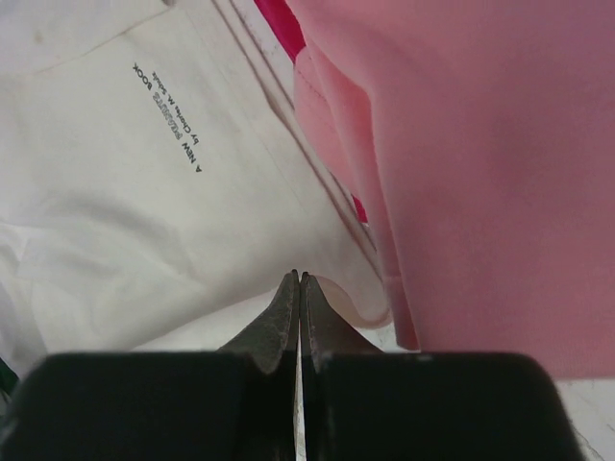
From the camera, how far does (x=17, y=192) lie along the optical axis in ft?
1.283

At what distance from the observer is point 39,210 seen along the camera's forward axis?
38.0 cm

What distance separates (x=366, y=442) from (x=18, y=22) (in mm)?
397

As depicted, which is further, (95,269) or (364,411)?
(95,269)

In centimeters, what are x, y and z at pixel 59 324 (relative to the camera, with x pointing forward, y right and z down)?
(42.3, -28.1, 10.6)

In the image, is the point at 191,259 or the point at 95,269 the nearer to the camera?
the point at 191,259

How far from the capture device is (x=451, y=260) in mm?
104

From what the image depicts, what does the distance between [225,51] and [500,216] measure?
18.4 cm

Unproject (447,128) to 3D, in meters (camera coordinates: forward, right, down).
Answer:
(0.101, 0.038, -0.028)

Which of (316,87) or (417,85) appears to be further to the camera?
(316,87)

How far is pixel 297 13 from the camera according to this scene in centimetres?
11.1

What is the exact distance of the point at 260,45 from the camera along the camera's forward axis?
0.676ft

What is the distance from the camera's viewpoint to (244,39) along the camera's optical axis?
210 mm

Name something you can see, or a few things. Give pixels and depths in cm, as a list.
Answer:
- pink shirt [480,173]: 10.1 cm
- cream shirt [168,115]: 25.5 cm

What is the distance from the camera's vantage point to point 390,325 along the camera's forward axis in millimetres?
208

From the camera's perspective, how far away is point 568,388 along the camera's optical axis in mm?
172

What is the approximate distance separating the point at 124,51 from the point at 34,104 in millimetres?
143

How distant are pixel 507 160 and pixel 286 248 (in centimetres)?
15.1
